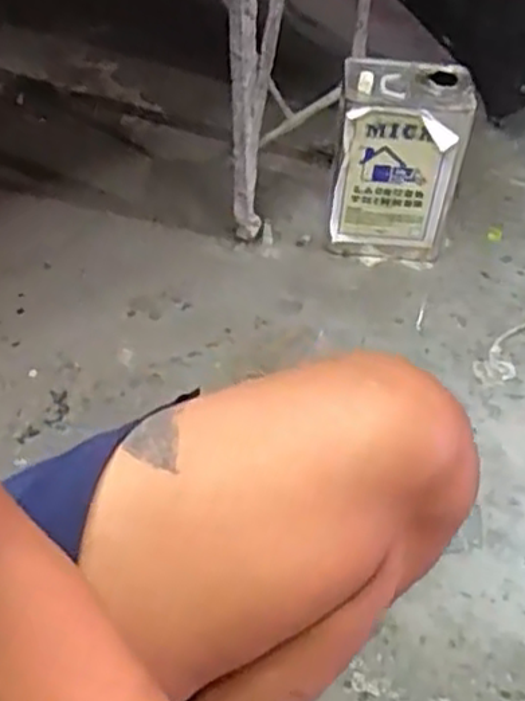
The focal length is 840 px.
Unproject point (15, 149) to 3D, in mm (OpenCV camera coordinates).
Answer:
(-375, -305, 1261)

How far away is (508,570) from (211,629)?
50.1cm

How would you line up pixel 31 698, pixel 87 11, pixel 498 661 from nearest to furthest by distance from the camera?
1. pixel 31 698
2. pixel 498 661
3. pixel 87 11

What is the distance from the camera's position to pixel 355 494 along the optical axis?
412 millimetres

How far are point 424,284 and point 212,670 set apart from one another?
0.758 meters

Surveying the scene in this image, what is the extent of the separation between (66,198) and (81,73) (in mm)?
328

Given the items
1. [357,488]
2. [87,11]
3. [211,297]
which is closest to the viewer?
[357,488]

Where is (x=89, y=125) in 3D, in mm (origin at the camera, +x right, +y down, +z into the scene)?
(-273, -355, 1303)

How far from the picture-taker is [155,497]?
0.428 meters

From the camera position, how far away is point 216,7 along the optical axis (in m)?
1.500

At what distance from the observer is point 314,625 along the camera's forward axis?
0.444 metres

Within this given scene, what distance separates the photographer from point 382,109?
95.5 cm

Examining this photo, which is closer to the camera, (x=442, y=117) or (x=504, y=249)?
(x=442, y=117)

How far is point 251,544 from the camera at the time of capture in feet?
1.345

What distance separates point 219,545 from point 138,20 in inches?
56.89

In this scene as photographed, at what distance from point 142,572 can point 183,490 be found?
4.2 cm

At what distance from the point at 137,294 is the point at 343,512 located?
0.688 meters

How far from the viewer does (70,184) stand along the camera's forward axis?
1.202 meters

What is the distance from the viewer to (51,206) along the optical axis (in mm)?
1176

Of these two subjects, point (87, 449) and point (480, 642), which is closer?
point (87, 449)

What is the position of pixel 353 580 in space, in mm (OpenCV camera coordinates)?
(46, 116, 438)

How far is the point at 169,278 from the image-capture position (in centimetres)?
107.4

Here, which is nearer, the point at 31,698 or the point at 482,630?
the point at 31,698
